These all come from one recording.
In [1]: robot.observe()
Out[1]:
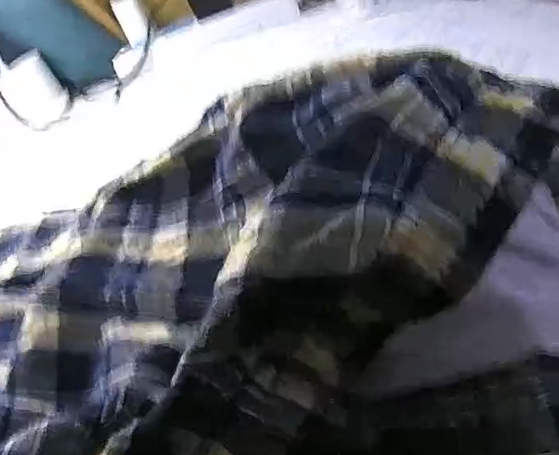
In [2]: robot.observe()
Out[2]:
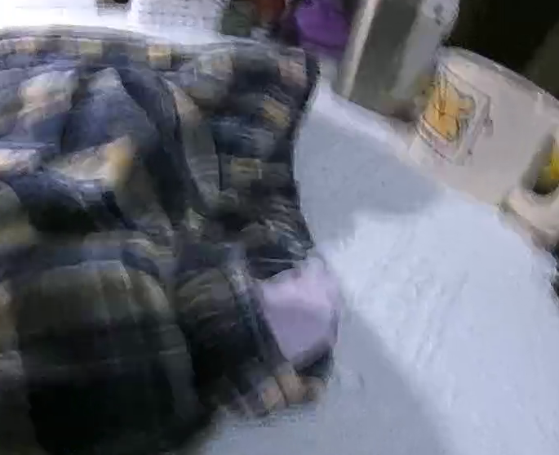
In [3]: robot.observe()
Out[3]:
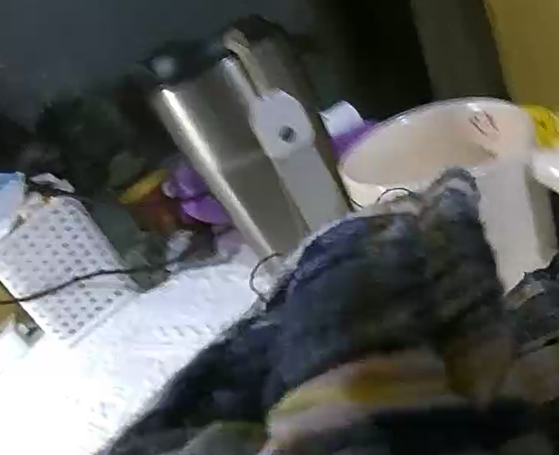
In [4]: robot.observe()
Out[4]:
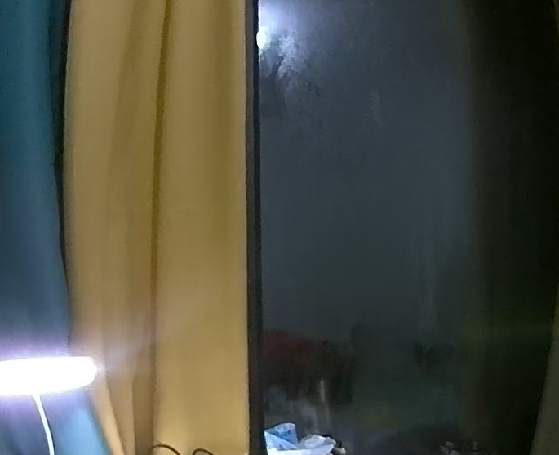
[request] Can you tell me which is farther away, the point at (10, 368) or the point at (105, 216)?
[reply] the point at (105, 216)
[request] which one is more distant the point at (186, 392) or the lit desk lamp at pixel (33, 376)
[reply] the point at (186, 392)
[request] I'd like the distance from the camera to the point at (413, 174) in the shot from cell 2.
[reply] 320 mm
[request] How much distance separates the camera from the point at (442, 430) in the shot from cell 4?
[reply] 842 mm
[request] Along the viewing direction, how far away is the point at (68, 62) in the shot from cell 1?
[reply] 505 mm
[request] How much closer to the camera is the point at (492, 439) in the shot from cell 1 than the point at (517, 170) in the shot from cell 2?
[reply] 208 mm
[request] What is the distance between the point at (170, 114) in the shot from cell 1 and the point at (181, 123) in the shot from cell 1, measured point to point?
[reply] 29 mm
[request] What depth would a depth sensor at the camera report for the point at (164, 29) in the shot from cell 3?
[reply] 509 mm
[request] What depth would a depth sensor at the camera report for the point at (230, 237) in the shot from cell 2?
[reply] 189 mm
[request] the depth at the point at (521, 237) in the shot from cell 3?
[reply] 207 mm
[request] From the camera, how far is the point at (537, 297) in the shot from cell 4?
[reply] 896 mm
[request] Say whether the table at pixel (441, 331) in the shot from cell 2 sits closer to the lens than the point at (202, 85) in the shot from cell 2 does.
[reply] yes
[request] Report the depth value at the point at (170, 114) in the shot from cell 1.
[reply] 368 mm
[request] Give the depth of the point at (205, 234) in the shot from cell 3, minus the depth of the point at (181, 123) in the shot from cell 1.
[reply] 101 mm
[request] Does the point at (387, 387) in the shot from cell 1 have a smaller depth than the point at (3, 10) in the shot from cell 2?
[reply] yes
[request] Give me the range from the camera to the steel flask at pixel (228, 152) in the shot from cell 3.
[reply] 275 mm
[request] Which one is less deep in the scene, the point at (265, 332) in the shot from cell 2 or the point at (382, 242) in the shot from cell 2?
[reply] the point at (265, 332) in the shot from cell 2
